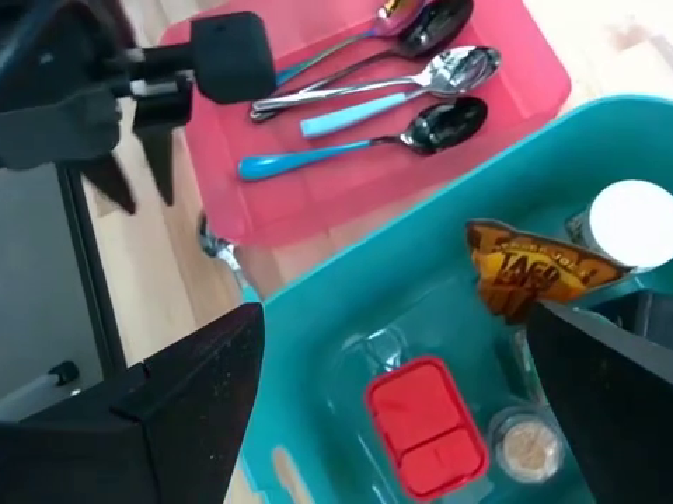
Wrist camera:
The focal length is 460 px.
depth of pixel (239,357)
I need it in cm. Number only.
9.0
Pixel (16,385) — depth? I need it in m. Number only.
1.280
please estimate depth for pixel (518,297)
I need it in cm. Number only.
28.6
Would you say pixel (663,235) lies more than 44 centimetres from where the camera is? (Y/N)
N
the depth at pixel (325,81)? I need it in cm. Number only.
38.8
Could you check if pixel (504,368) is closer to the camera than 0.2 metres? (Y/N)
N
